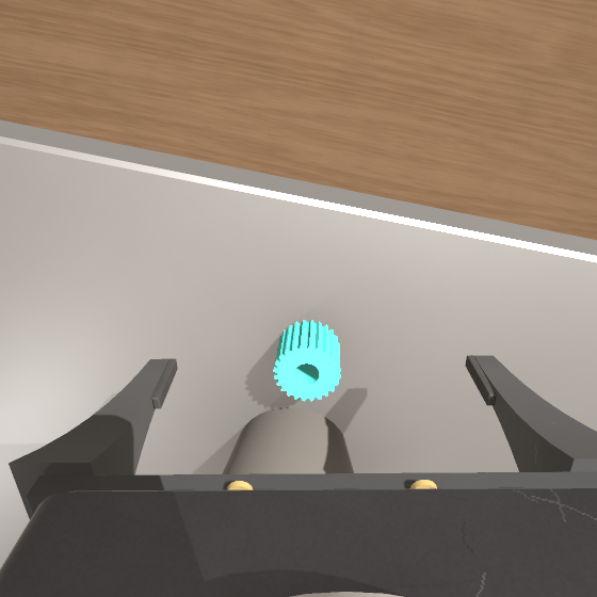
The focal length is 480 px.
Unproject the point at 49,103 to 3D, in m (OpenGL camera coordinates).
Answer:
(-0.443, 0.346, -0.847)

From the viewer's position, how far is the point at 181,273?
189 millimetres

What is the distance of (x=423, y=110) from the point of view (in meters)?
0.817

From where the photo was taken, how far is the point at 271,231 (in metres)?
0.179

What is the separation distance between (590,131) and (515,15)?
0.235 meters

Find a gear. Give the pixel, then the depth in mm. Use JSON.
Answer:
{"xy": [307, 350], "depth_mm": 177}

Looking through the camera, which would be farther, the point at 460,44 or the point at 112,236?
the point at 460,44

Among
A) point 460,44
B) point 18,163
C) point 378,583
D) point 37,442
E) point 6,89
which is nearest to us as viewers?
point 378,583

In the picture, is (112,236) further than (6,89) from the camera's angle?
No

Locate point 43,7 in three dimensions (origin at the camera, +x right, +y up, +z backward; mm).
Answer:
(-419, 477, -782)

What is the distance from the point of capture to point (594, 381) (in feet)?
0.655

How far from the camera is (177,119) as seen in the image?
2.778 feet

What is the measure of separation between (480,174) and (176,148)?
0.553 m

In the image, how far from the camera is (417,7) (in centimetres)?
75.3

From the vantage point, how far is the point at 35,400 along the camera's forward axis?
22.1 cm

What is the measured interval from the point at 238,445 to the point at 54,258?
107 mm

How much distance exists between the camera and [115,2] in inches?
30.42

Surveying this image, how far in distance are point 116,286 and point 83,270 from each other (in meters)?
0.014
